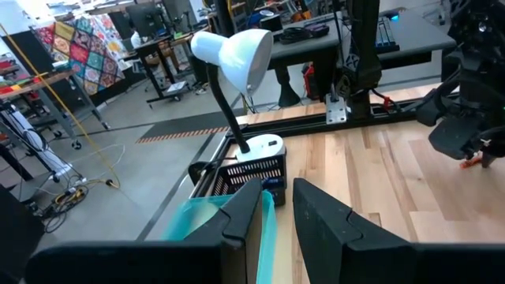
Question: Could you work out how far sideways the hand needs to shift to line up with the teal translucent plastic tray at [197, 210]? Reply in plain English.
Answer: To be in line with the teal translucent plastic tray, the fingertips should slide 122 millimetres to the left.

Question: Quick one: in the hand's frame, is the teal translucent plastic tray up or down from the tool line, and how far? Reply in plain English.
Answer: The up/down move of the end effector in its own frame that lines it up with the teal translucent plastic tray is 234 millimetres down.

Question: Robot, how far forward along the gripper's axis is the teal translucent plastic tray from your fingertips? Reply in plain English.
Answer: In the gripper's forward direction, the gap from the tips to the teal translucent plastic tray measures 326 millimetres.

